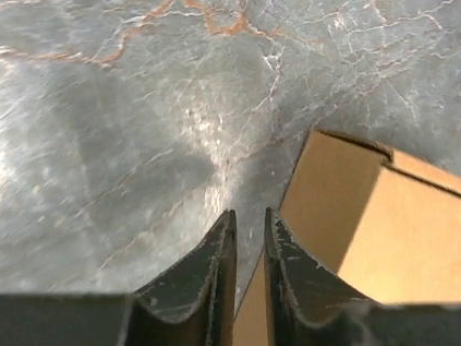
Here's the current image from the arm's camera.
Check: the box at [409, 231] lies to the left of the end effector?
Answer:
No.
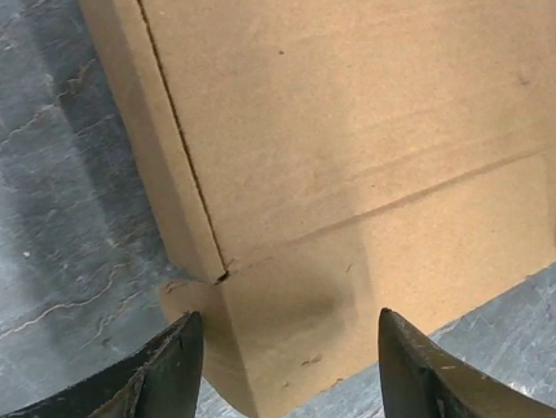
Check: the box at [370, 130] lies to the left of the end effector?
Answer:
No.
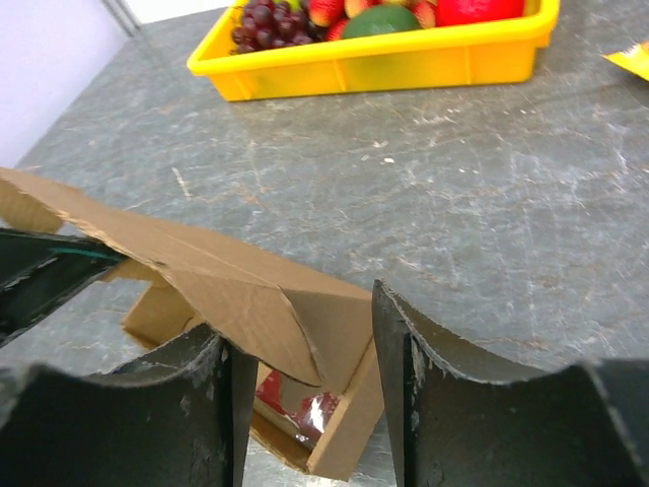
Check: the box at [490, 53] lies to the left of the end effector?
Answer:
No.
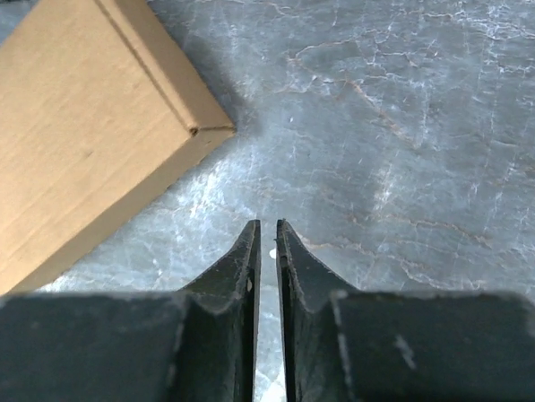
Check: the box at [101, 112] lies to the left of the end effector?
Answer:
Yes.
